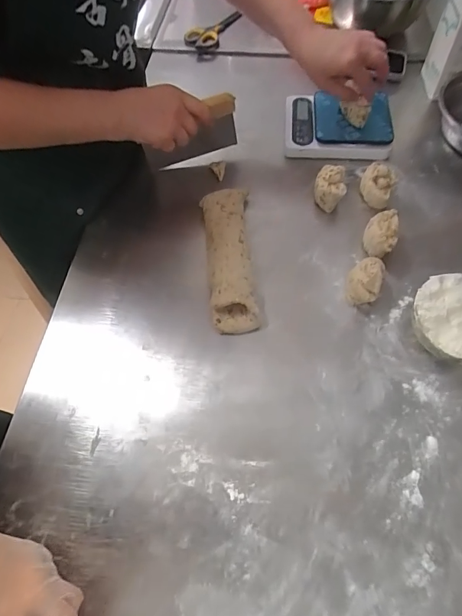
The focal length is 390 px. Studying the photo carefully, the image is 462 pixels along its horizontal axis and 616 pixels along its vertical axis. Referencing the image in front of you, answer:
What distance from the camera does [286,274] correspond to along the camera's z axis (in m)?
0.547

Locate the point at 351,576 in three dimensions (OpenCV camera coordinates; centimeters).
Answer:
(11.7, 26.1, 37.8)

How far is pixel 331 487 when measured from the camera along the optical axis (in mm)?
414

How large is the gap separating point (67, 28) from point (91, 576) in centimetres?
57.1

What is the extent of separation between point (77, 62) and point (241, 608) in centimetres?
60.8

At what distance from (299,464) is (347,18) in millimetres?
867

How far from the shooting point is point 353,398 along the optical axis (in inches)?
18.00

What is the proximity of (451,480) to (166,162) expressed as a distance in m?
0.572

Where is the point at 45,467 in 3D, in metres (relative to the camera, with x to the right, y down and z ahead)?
(-0.209, 0.179, 0.436)

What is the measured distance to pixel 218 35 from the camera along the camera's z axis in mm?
802

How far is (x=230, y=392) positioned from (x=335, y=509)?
0.166 m

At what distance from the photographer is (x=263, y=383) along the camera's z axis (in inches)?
18.67

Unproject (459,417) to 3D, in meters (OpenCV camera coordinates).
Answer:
(0.261, 0.125, 0.442)

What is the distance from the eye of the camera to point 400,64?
0.732 metres

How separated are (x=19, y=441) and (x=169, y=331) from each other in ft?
1.447

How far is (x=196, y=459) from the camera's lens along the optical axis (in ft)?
1.414

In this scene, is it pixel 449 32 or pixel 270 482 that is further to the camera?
pixel 449 32

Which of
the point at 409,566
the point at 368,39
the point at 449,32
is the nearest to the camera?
the point at 409,566

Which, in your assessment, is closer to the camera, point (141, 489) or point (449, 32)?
point (141, 489)

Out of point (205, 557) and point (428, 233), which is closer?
point (205, 557)

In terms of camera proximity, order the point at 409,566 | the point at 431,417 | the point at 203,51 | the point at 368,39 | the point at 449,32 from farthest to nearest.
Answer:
the point at 203,51 > the point at 449,32 > the point at 368,39 > the point at 431,417 > the point at 409,566

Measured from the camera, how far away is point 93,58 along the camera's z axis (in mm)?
451

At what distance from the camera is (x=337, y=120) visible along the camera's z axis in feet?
2.180
